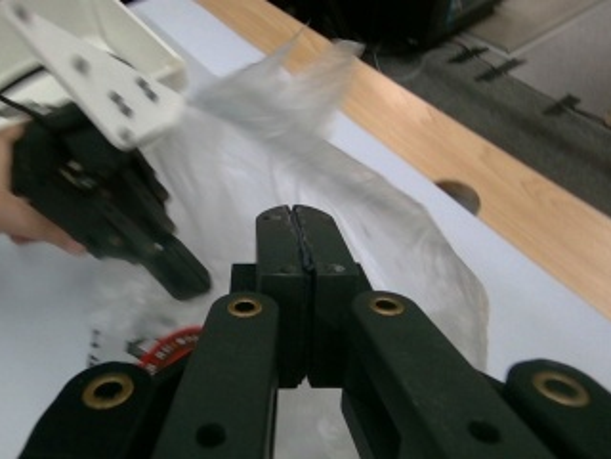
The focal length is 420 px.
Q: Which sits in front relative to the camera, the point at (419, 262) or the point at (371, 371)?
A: It looks like the point at (371, 371) is nearer.
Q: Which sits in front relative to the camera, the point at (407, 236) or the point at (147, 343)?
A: It looks like the point at (147, 343) is nearer.
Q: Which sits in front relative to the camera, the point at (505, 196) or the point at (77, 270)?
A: It looks like the point at (77, 270) is nearer.
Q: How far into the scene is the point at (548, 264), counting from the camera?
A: Its depth is about 34.8 cm.
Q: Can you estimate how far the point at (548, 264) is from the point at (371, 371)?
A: Close to 33.4 cm.
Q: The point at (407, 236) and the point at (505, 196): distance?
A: Roughly 11.4 cm in a straight line.
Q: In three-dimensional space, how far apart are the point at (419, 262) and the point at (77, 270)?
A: Approximately 28.3 cm.
